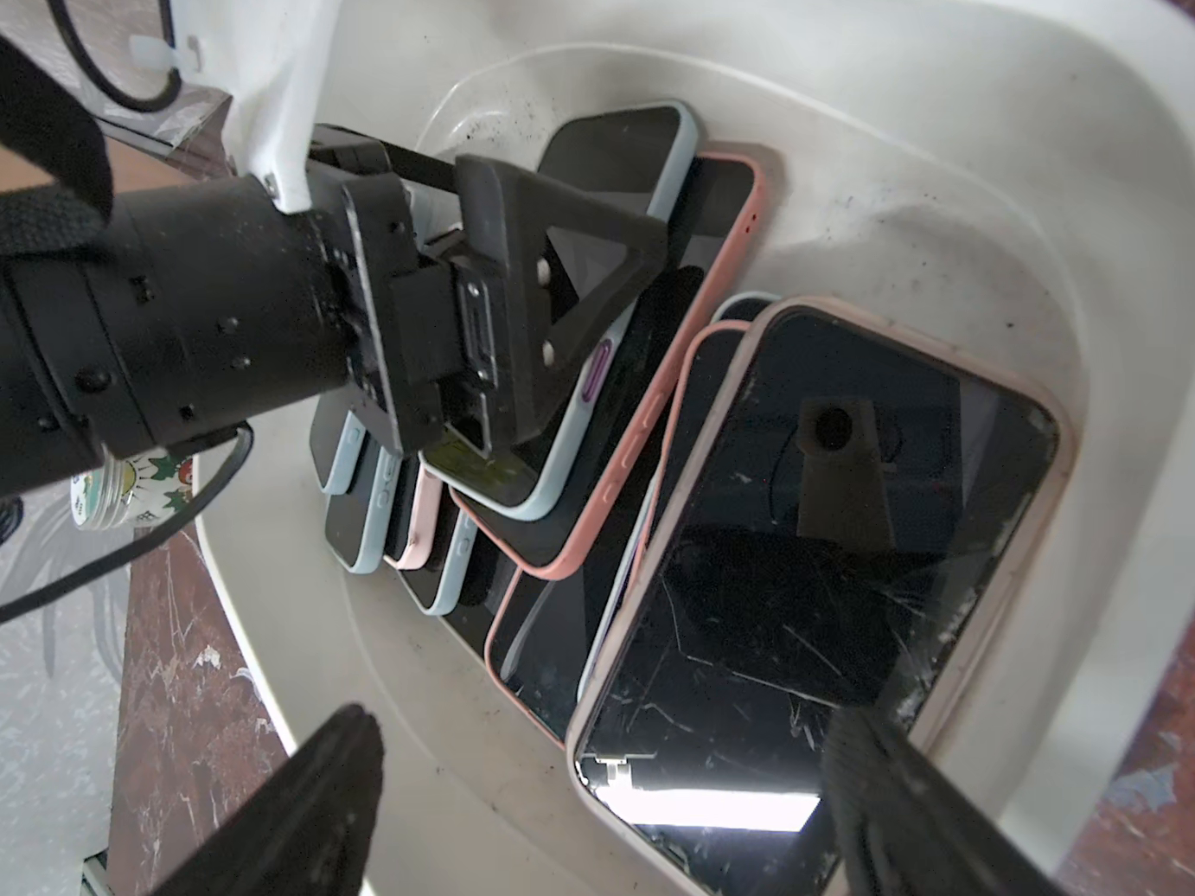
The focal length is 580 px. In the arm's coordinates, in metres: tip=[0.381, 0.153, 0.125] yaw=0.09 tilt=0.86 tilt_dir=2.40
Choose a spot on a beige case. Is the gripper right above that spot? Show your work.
Beige case: pixel (824, 548)
Where the gripper would land: (786, 632)
Gap right in the image ≈ 0.010 m
Gap up in the image ≈ 0.021 m
Image right, in the arm's axes = (cos(yaw), sin(yaw)) = (cos(0.09), sin(0.09)) = (0.996, 0.090)
Image up, in the arm's axes = (-sin(yaw), cos(yaw)) = (-0.090, 0.996)
Move = gap right × image right + gap up × image up = 0.010 × (0.996, 0.090) + 0.021 × (-0.090, 0.996) = (0.008, 0.022) m
Target = tip + move = (0.381, 0.153) + (0.008, 0.022) = (0.389, 0.175) m
Length of the move = √(0.008² + 0.022²) = 0.023 m
Lined up (within 0.02 m)? 0.023 ≥ 0.02, so no
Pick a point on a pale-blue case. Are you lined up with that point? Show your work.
Pale-blue case: pixel (618, 143)
Where the gripper would land: (786, 632)
Gap right in the image ≈ -0.059 m
Gap up in the image ≈ 0.152 m
Image right, in the arm's axes = (cos(yaw), sin(yaw)) = (cos(0.09), sin(0.09)) = (0.996, 0.090)
Image up, in the arm's axes = (-sin(yaw), cos(yaw)) = (-0.090, 0.996)
Move = gap right × image right + gap up × image up = -0.059 × (0.996, 0.090) + 0.152 × (-0.090, 0.996) = (-0.072, 0.146) m
Target = tip + move = (0.381, 0.153) + (-0.072, 0.146) = (0.309, 0.299) m
Length of the move = √((-0.072)² + 0.146²) = 0.163 m
Lined up (within 0.02 m)? 0.163 ≥ 0.02, so no
